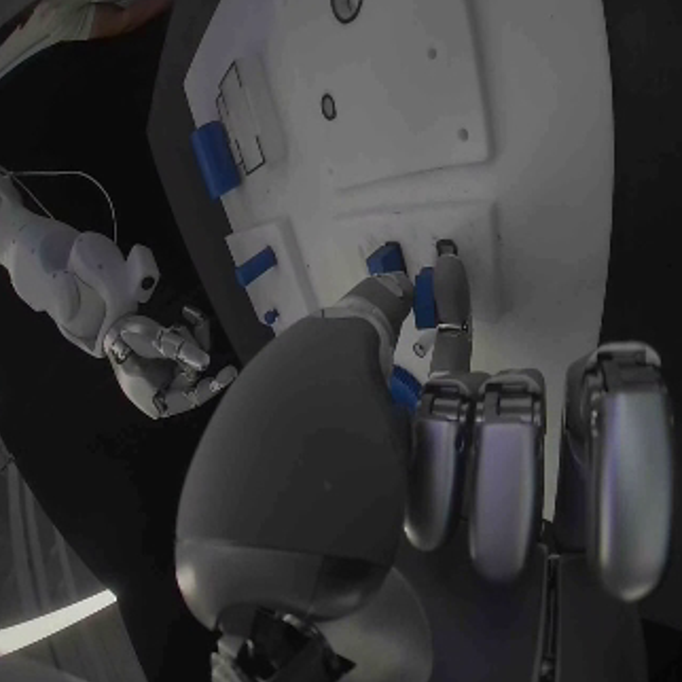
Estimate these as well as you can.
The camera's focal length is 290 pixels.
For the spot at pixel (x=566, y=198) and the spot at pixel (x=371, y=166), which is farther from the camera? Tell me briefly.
The spot at pixel (x=371, y=166).
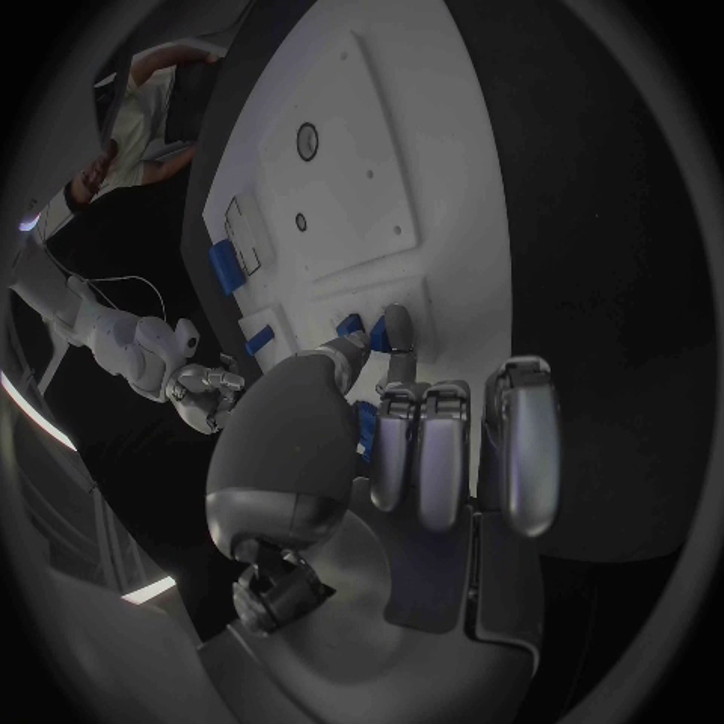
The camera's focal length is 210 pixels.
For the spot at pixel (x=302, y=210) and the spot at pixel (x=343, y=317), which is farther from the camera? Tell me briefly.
The spot at pixel (x=343, y=317).
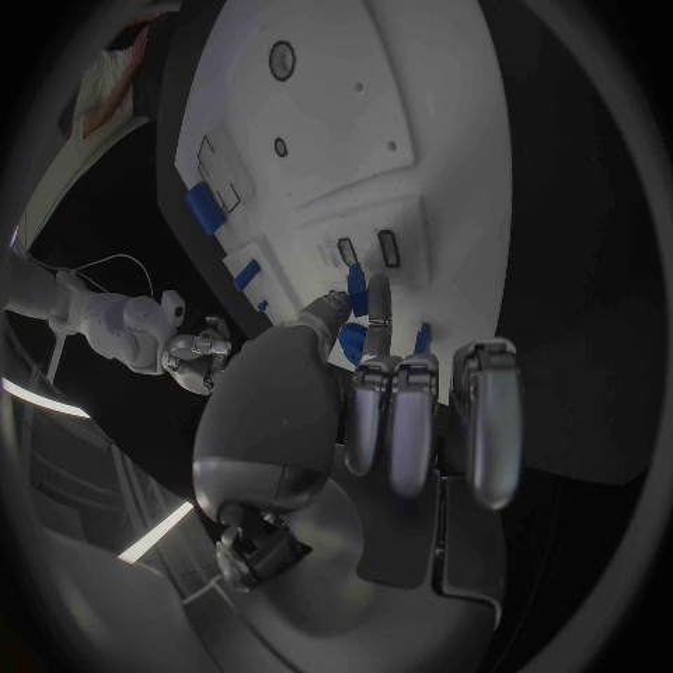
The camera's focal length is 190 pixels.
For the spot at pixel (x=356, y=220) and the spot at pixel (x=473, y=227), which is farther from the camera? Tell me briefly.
The spot at pixel (x=356, y=220).
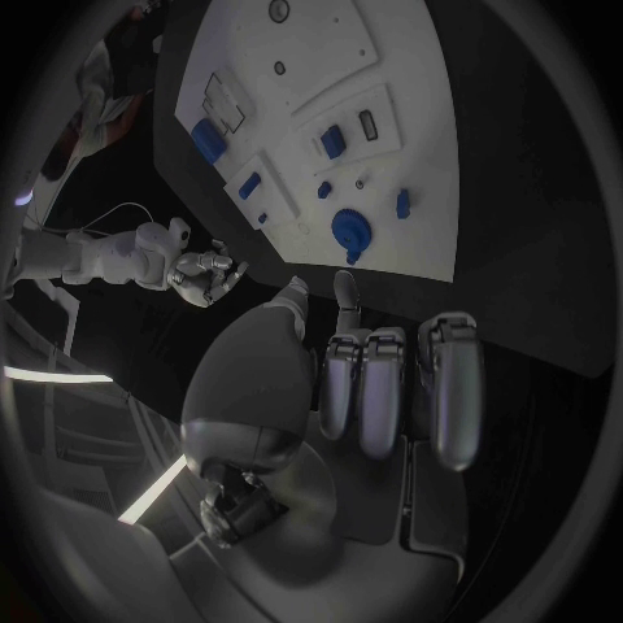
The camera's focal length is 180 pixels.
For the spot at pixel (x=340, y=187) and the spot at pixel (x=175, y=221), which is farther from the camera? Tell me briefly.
The spot at pixel (x=175, y=221).
